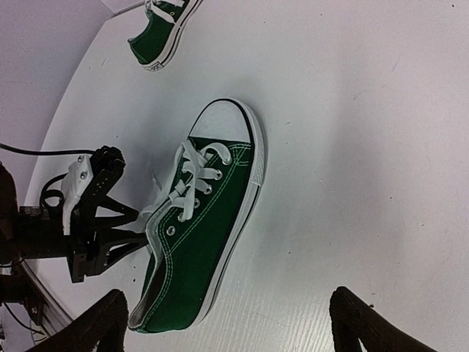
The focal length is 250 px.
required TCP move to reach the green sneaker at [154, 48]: 5 inches to the left, 4 inches up and 14 inches forward
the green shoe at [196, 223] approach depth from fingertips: 5 inches
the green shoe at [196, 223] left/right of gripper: left
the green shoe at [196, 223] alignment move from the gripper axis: 1 inch to the left and 2 inches down
